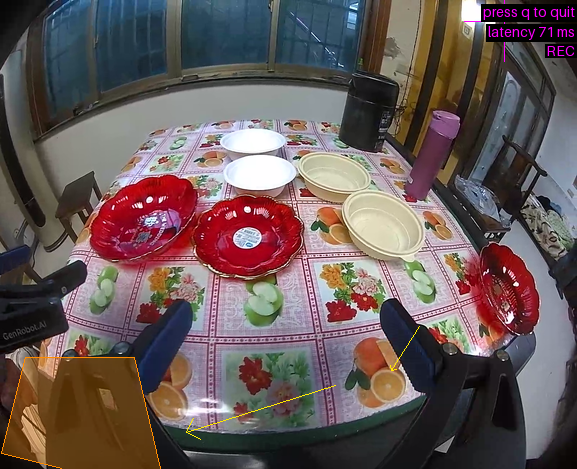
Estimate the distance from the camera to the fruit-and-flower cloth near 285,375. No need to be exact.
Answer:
207 millimetres.
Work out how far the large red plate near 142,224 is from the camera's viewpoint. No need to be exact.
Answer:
333 millimetres.
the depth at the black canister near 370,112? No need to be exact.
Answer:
524 millimetres.
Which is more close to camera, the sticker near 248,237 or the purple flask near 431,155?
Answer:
The sticker.
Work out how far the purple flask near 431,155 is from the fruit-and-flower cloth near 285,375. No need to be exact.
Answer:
500 millimetres.
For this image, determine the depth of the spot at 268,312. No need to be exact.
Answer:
257 millimetres.
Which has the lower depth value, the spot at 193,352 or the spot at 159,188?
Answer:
The spot at 193,352.
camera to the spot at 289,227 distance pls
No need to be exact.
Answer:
335 millimetres.
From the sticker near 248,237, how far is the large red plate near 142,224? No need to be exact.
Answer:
196 millimetres.
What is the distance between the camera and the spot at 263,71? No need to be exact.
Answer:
1016 millimetres.
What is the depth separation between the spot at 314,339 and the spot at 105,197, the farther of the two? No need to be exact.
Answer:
121 millimetres.
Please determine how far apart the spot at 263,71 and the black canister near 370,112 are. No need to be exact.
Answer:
863 millimetres.
